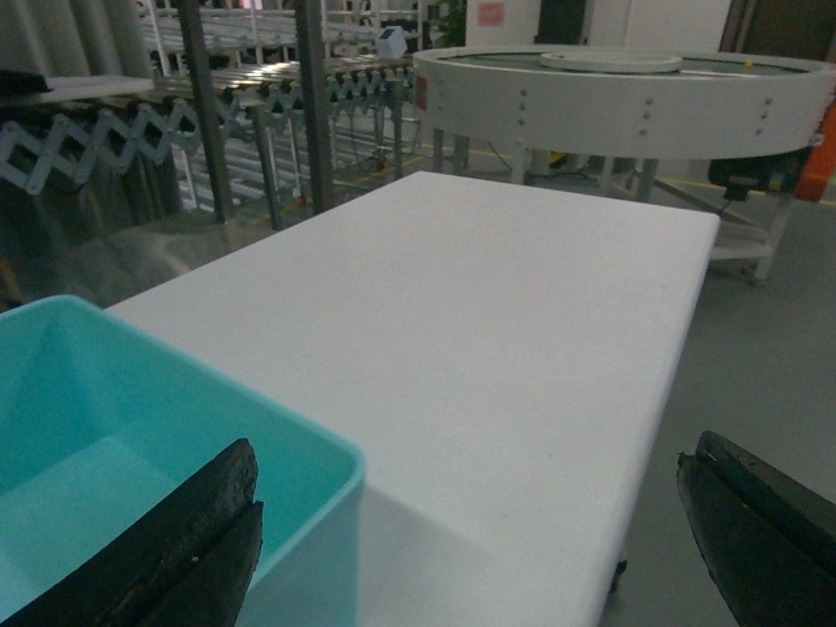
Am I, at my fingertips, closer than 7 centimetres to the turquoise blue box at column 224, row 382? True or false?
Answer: false
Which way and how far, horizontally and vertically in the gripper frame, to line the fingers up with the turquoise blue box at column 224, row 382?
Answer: left: 9.8 centimetres, down: 6.7 centimetres
